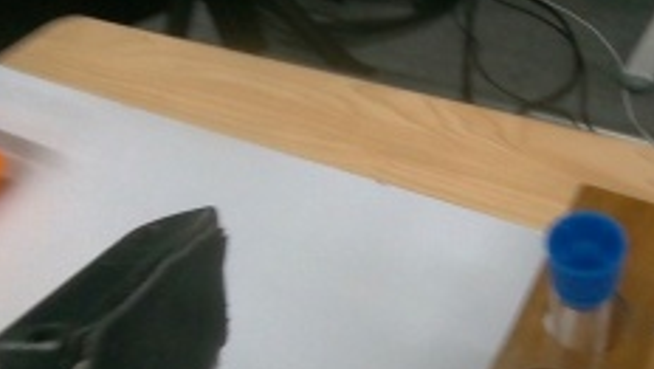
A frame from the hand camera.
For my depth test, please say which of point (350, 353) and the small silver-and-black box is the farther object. I can't find the small silver-and-black box in this picture.
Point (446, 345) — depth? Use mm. approx. 249mm
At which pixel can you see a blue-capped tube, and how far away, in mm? (584, 277), 114mm
